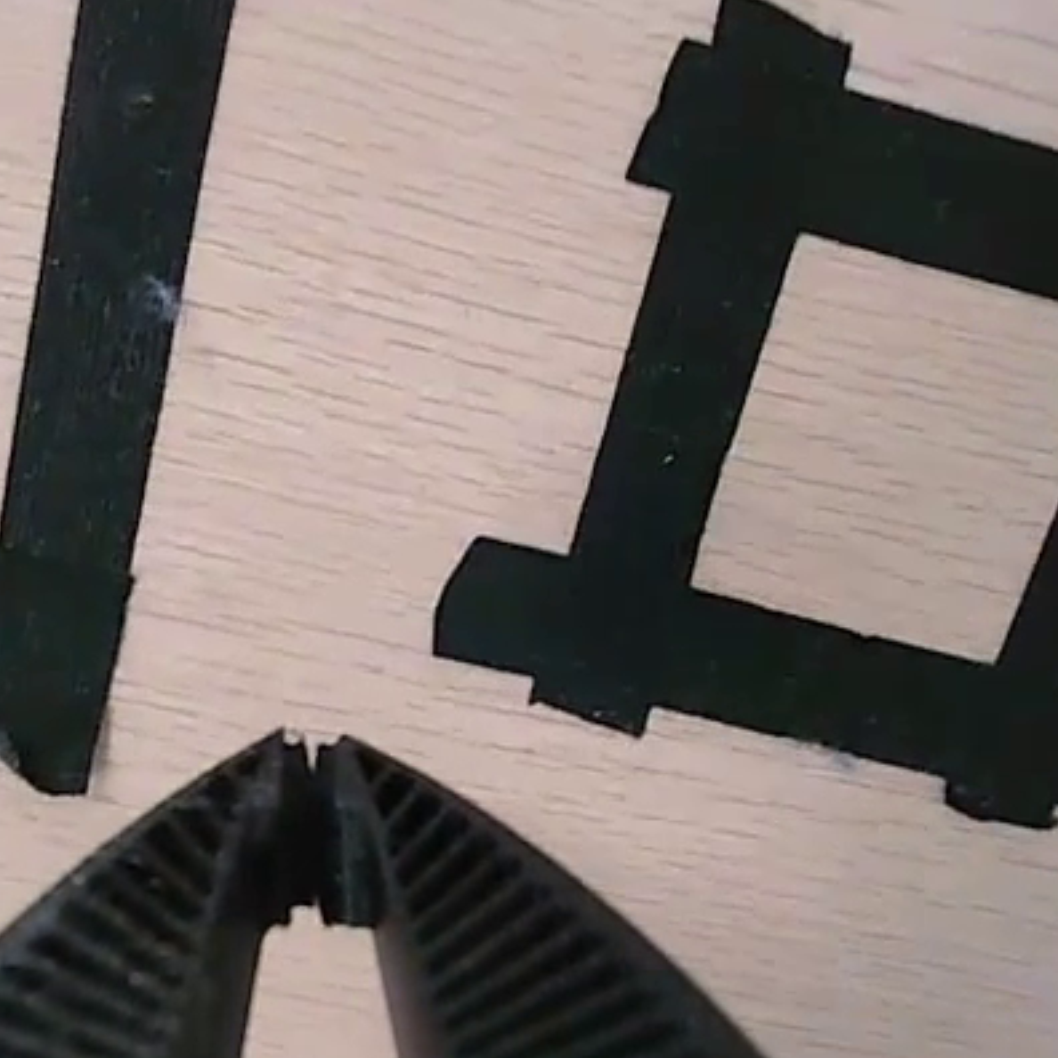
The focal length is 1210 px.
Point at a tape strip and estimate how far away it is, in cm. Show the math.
Location: (765, 148)
Edge pixels: (794, 737), (940, 121)
Span in the image = √((940 − 794)² + (737 − 121)²) = 633 px
Real span ≈ 8.9 cm
Depth = focal length × real span / span in the image = 1210 × 8.9 / 633 = 17.0 cm
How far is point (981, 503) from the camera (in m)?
0.180
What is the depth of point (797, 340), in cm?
17.1
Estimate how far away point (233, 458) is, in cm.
16.9
